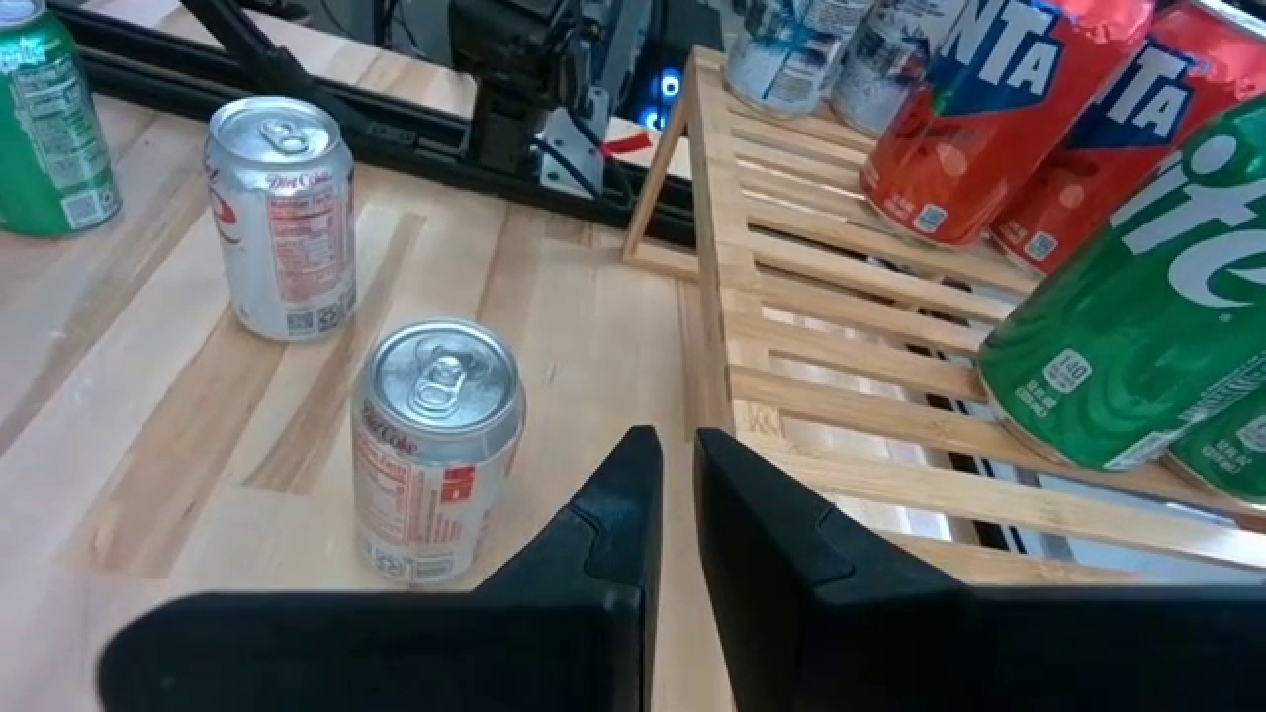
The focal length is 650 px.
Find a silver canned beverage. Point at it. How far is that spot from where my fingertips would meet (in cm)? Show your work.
Where the fingertips would meet: at (691, 460), depth: about 10.9 cm
Silver canned beverage: at (442, 402), depth: about 22.9 cm
Ahead = object depth - fingertip depth = 22.9 - 10.9 = 12.0 cm
Right of the fingertips: about -7.7 cm
Down from the fingertips: about 0.0 cm
Distance = sqrt(ahead^2 + right^2 + down^2) = sqrt(12.0^2 + (-7.7)^2 + 0.0^2) = 14.3 cm
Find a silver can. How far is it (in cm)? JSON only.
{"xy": [788, 48], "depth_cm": 32.9}
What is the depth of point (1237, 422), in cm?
21.9
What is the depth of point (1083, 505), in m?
0.217
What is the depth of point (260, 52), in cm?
43.5
